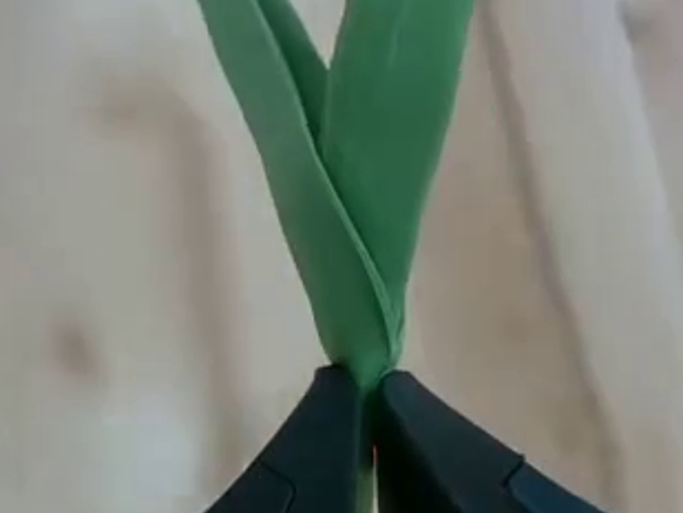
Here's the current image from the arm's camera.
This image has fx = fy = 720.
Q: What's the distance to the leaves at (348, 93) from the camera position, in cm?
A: roughly 11 centimetres
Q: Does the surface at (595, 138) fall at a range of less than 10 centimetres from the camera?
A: no
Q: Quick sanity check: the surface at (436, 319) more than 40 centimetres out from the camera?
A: no
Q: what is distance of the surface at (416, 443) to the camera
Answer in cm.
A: roughly 8 centimetres
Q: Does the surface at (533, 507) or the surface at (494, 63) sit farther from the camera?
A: the surface at (494, 63)
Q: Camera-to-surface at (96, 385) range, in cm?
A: roughly 21 centimetres
